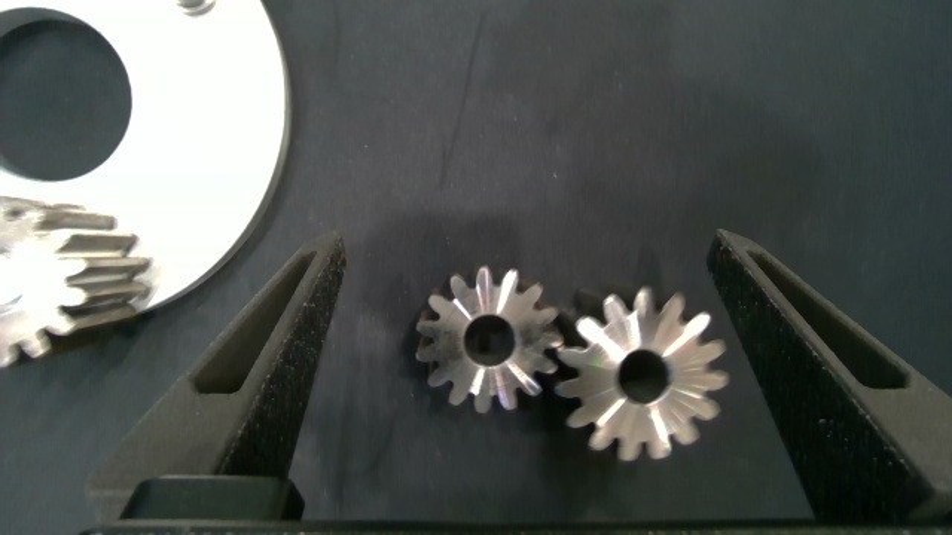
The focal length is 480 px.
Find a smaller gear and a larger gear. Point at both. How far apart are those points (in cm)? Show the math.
Smaller gear: at (488, 341), depth: about 15.3 cm
Larger gear: at (641, 370), depth: about 14.4 cm
Offset in the image plane: about 4.6 cm
Depth offset = 15.3 - 14.4 = 0.9 cm
Straight-line distance = sqrt(offset in the image plane^2 + depth offset^2) = sqrt(4.6^2 + 0.9^2) = 4.7 cm
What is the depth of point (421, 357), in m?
0.14
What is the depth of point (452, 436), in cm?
16.6
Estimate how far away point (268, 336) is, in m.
0.09
